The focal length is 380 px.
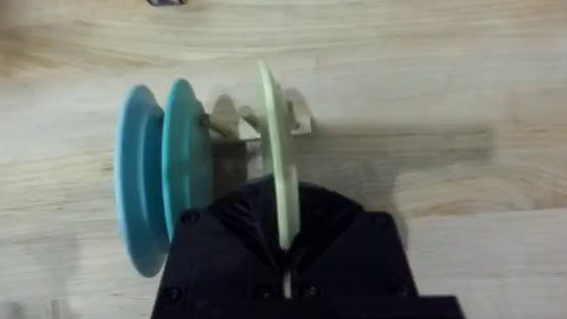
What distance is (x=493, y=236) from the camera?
27.2 centimetres

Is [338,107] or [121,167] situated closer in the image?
[121,167]

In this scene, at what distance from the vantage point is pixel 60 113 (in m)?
0.311

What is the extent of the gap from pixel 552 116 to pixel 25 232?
1.370 feet

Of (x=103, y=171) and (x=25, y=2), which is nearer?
(x=103, y=171)

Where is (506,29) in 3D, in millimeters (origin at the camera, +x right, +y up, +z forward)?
(170, 99, 286)

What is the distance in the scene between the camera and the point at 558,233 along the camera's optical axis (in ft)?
0.880

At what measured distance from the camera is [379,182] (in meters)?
0.283

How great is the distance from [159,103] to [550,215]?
30.6 centimetres

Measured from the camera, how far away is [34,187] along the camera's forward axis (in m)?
0.306

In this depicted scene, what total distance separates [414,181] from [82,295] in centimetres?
27.2

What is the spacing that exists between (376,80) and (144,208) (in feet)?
0.643

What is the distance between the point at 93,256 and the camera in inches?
11.66

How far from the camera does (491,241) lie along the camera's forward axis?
272 millimetres

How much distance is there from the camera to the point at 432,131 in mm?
283

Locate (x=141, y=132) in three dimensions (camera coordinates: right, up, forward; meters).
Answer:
(-0.072, 0.013, 0.189)

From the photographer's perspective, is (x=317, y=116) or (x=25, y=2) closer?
(x=317, y=116)
